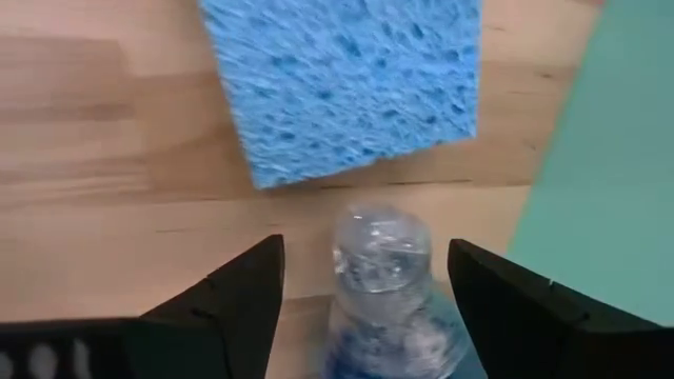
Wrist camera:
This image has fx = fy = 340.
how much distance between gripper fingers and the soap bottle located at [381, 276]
0.3 inches
